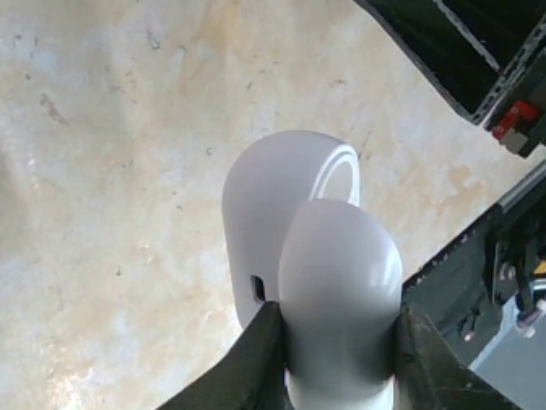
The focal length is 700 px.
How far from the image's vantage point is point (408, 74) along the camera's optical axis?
0.338 meters

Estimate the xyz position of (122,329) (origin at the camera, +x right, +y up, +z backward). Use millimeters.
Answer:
(-51, -43, -248)

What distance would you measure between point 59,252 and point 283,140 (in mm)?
106

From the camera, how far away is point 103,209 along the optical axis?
228 millimetres

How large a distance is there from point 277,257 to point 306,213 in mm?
15

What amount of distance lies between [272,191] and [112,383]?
0.468 ft

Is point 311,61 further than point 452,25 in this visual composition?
Yes

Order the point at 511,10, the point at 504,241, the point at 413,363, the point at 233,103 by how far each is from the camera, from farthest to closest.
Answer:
the point at 504,241, the point at 233,103, the point at 511,10, the point at 413,363

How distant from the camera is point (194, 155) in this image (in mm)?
251

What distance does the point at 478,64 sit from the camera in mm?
227

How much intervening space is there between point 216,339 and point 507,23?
16.4 cm

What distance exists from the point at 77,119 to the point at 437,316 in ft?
0.960

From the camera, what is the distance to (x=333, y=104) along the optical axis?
30.2 cm

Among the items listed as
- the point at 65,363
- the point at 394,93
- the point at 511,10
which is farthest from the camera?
the point at 394,93

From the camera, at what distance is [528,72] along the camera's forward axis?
0.200 meters

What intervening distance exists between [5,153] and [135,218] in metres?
0.052

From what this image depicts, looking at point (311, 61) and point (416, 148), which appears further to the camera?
point (416, 148)

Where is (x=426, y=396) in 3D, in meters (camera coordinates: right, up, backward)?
(0.021, -0.026, -0.092)

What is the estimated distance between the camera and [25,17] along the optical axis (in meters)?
0.192

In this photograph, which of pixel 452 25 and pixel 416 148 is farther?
pixel 416 148

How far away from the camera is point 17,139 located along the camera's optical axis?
200mm

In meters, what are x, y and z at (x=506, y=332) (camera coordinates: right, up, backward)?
(0.188, -0.102, -0.546)

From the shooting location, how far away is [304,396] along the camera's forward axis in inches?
5.55
